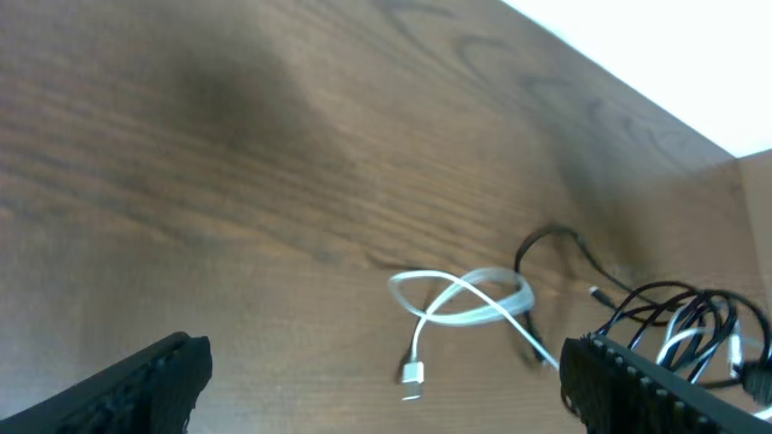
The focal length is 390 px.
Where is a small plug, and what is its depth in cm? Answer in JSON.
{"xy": [414, 367], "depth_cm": 30.3}
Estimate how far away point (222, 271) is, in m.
0.244
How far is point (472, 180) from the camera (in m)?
0.381
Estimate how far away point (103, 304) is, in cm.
20.9
